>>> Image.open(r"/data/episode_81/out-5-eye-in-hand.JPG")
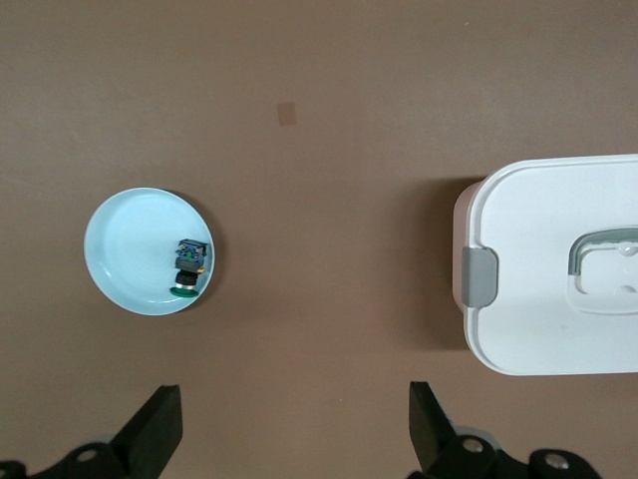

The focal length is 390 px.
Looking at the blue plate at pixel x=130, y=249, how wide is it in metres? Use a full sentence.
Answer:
The estimated width of the blue plate at pixel x=130, y=249 is 0.185m.
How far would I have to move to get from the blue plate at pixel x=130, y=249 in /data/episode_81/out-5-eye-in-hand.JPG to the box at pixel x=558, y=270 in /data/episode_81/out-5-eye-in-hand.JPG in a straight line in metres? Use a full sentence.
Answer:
In the real scene, the blue plate at pixel x=130, y=249 in /data/episode_81/out-5-eye-in-hand.JPG and the box at pixel x=558, y=270 in /data/episode_81/out-5-eye-in-hand.JPG are separated by 0.551m, point to point.
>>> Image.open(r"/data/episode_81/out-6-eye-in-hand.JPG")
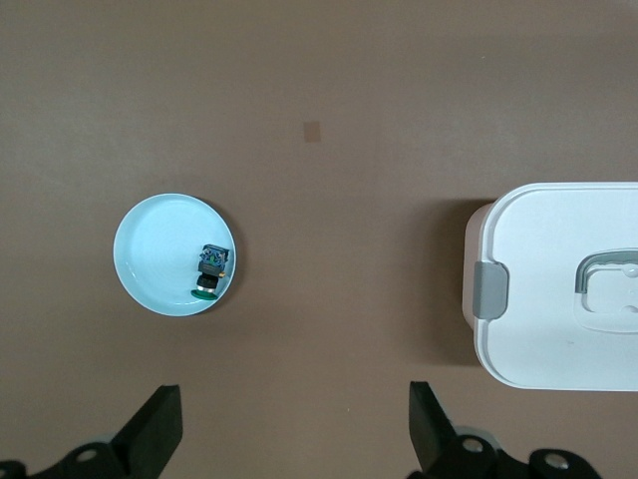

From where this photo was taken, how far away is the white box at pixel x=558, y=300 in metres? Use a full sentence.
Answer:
The camera depth at the white box at pixel x=558, y=300 is 0.427m.
